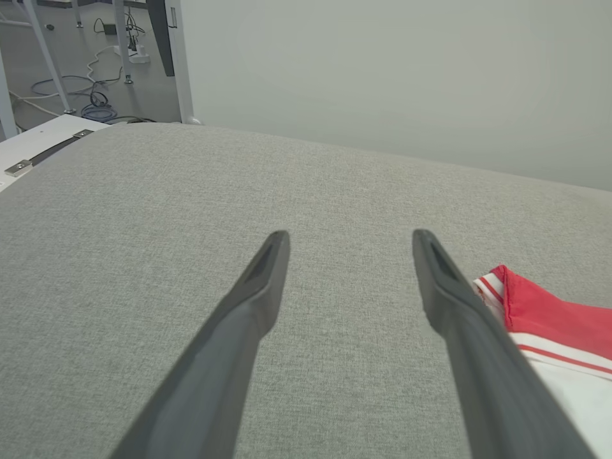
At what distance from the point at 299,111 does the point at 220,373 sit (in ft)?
2.17

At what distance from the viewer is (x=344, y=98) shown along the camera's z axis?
24.69 inches

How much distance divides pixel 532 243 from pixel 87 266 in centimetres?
41.9

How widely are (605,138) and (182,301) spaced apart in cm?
84.3

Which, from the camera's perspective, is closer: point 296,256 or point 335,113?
point 296,256

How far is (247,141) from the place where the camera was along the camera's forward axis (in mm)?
434

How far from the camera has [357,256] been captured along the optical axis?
27.9 cm

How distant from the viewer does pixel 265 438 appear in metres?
0.18

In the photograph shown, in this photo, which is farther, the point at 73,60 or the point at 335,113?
the point at 73,60

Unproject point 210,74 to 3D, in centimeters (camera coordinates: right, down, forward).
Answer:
(-19.4, -31.8, 64.1)

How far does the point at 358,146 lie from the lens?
0.69m

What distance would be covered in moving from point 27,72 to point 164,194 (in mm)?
1714

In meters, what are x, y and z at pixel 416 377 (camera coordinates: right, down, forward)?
(0.076, 0.102, 0.209)

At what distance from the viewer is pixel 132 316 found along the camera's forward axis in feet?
0.75

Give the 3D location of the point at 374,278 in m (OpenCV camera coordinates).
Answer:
(0.059, 0.042, 0.263)

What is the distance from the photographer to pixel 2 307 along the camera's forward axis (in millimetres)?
229

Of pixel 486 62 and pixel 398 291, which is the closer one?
pixel 398 291

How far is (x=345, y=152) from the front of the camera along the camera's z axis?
17.44 inches

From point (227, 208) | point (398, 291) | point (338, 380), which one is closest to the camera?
point (338, 380)

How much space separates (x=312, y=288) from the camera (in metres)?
0.25

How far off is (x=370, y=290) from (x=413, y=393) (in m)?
0.08

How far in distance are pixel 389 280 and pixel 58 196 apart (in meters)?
0.33

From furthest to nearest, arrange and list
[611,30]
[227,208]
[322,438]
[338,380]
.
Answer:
[611,30] → [227,208] → [338,380] → [322,438]
